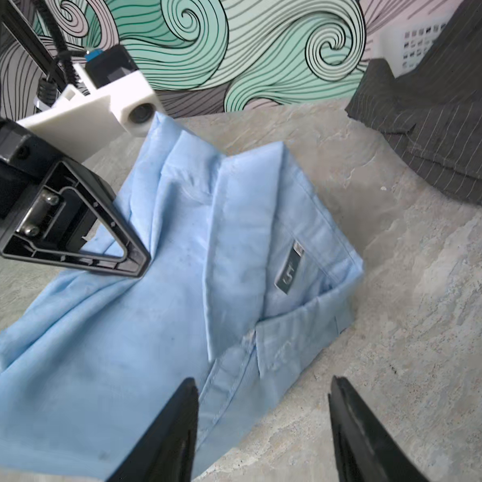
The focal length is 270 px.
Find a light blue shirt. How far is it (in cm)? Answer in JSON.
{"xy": [200, 292], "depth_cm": 17.1}
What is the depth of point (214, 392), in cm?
17.7
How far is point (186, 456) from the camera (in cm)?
7.9
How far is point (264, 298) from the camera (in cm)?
18.6
